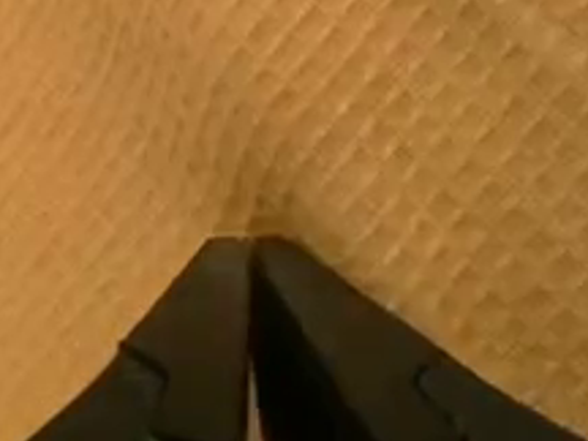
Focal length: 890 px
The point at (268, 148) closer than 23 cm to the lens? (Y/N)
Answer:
Y.
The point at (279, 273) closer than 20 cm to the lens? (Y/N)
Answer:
Y.
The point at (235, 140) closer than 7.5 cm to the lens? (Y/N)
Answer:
N.
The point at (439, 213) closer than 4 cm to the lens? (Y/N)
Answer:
N.
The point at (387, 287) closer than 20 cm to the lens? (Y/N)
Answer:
Y.
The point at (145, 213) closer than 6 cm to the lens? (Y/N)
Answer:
N.
